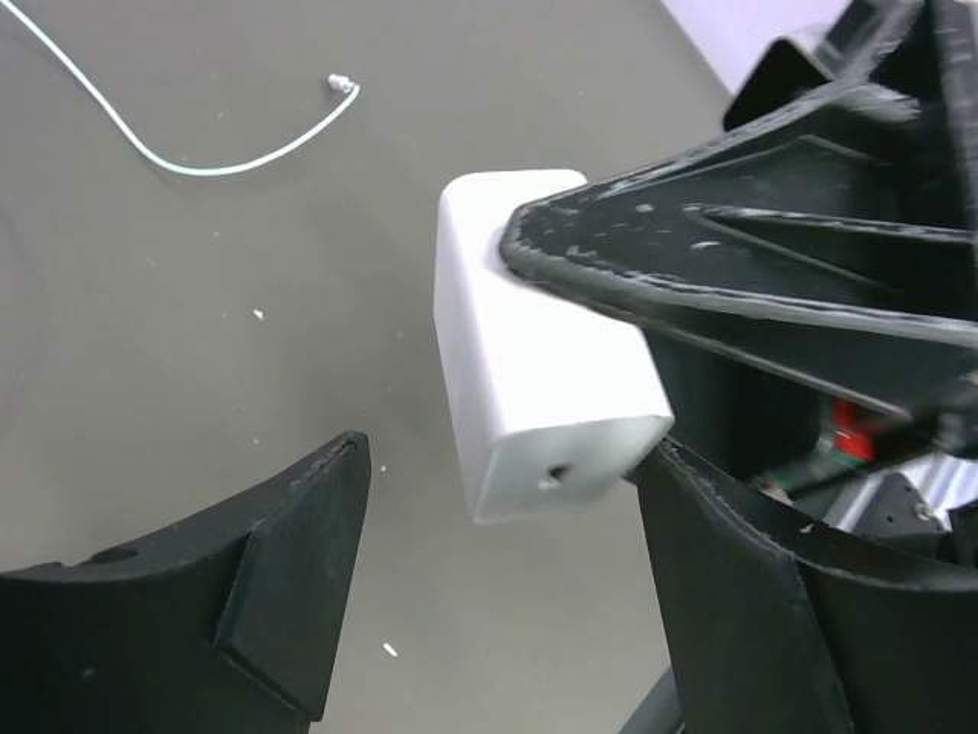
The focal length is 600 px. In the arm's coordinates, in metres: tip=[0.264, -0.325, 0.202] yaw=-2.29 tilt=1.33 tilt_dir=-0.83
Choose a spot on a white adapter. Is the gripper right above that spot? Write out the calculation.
White adapter: pixel (558, 401)
Where the gripper would land: (500, 444)
Error right in the picture ~ -0.013 m (as if seen from straight overhead; perspective puts the point's pixel right of the landing spot)
Error up in the picture ~ -0.010 m (as if seen from straight overhead; perspective puts the point's pixel above the landing spot)
Picture right, in the arm's axes = (cos(yaw), sin(yaw)) = (cos(-2.29), sin(-2.29)) = (-0.659, -0.752)
Picture up, in the arm's axes = (-sin(yaw), cos(yaw)) = (0.752, -0.659)
Move = error right * picture right + error up * picture up = -0.013 * (-0.659, -0.752) + (-0.010) * (0.752, -0.659) = (0.001, 0.016) m
Goal = tip + move = (0.264, -0.325) + (0.001, 0.016) = (0.265, -0.309) m
Length of the move = sqrt(0.001**2 + 0.016**2) = 0.016 m
Lined up (within 0.02 m)? 0.016 < 0.02, so yes
